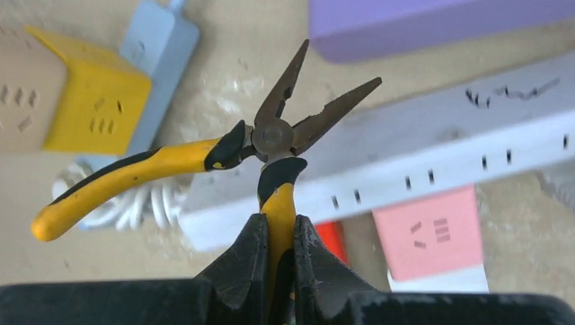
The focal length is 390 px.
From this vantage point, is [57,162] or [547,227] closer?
[547,227]

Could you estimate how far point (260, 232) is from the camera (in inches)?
4.49

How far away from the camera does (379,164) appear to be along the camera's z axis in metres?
0.21

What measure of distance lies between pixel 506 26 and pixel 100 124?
0.819ft

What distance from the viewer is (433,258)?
0.24 m

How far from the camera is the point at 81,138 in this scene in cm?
23.6

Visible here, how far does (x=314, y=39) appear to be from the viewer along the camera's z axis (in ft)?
0.77

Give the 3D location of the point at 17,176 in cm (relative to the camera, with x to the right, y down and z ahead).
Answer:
(-23.3, 1.2, 33.4)

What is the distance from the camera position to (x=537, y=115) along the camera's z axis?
20.4 cm

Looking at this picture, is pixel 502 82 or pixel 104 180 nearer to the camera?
pixel 104 180

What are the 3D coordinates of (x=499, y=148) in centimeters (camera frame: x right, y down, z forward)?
(11.3, -0.7, 20.7)

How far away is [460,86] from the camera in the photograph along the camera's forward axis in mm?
266

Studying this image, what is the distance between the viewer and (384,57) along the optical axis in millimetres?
281

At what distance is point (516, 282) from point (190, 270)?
0.26m

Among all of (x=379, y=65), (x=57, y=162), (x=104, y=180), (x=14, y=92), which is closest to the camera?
(x=104, y=180)

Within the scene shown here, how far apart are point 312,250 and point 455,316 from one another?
7.2 cm

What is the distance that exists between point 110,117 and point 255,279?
19.8 cm

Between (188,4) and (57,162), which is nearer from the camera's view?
(188,4)

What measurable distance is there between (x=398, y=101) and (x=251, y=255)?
0.22 m

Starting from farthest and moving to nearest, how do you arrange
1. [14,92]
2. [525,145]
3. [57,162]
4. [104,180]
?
[57,162]
[525,145]
[14,92]
[104,180]

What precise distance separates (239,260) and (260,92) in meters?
0.21

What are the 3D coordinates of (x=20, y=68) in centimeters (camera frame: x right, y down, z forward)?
(-12.6, -4.4, 18.3)

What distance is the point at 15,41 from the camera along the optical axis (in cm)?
19.3
